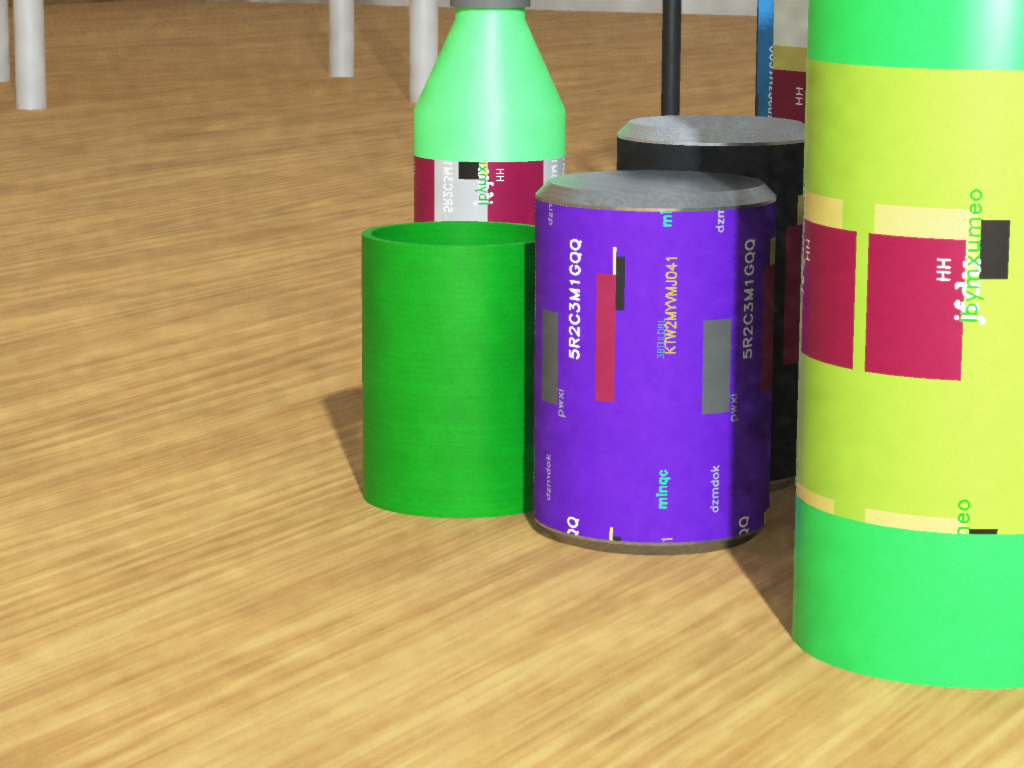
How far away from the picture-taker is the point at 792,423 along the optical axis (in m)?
0.860

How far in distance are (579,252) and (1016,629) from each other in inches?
7.47

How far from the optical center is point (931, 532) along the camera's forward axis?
25.33 inches

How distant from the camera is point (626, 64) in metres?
3.114

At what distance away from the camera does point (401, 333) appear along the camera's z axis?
0.819 metres

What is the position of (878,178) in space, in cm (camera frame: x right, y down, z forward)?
(9.1, -5.1, 63.6)

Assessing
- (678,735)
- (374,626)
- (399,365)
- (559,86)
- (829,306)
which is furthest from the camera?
(559,86)

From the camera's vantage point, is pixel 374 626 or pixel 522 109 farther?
pixel 522 109

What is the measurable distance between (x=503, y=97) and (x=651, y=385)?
20.7 cm

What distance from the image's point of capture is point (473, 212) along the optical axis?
943 mm

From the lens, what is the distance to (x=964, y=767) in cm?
58.9

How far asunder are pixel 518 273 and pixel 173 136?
53.84 inches

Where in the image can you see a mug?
(448, 368)

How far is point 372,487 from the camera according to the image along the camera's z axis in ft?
2.755

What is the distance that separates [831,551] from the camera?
2.175 feet

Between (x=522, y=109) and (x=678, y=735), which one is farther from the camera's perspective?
(x=522, y=109)

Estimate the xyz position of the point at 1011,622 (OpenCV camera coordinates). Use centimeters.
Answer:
(12.5, 6.0, 64.5)

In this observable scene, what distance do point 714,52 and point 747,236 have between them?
103.89 inches
